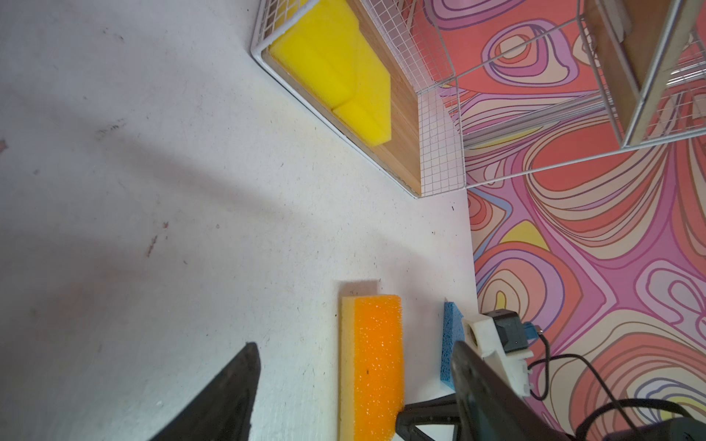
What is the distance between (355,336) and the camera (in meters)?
0.208

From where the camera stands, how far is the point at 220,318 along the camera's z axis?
14.2 centimetres

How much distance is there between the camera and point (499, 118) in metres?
0.778

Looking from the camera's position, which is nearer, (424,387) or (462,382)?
(462,382)

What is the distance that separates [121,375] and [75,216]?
6.6 centimetres

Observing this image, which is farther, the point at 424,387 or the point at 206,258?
the point at 424,387

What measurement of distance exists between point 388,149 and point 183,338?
0.278 meters

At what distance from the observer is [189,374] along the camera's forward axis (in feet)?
0.415

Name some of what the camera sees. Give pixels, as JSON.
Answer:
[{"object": "light blue sponge", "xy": [450, 344]}]

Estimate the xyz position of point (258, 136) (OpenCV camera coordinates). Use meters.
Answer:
(-0.071, -0.055, 0.181)

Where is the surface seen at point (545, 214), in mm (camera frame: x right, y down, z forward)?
(525, -5, 684)

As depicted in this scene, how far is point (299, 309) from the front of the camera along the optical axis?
0.618 ft

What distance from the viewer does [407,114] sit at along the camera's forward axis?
401 millimetres

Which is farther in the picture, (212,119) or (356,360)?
(356,360)

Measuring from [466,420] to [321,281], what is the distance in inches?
5.71

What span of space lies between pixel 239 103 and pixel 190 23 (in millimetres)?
48

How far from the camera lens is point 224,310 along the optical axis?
5.70 inches

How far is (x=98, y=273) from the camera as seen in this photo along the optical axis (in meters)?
0.106
